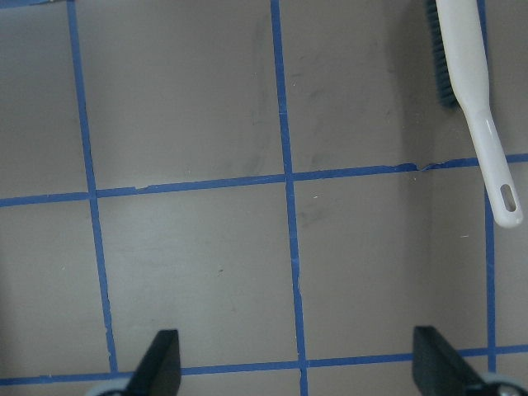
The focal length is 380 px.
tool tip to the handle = 12 in
